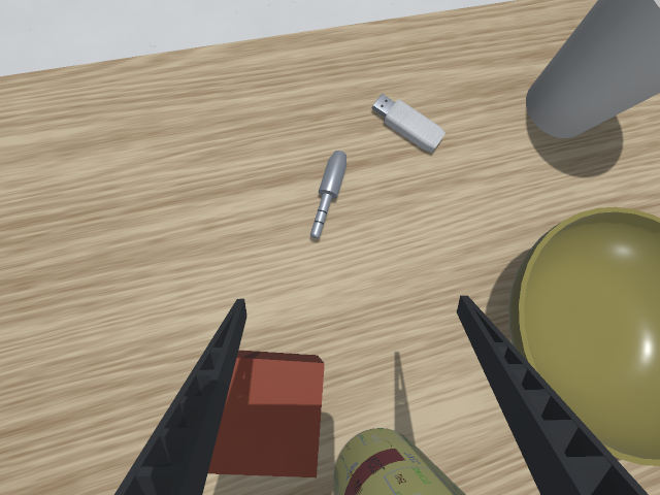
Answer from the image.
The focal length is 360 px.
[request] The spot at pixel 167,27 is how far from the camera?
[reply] Looks like 254 mm.
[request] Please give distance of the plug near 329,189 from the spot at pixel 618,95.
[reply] roughly 179 mm
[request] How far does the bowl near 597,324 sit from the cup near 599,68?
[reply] My estimate is 156 mm.
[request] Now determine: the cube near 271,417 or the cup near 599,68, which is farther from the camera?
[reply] That's the cup.
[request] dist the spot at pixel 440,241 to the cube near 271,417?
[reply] Approximately 150 mm.
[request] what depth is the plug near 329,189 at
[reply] About 224 mm from the camera.
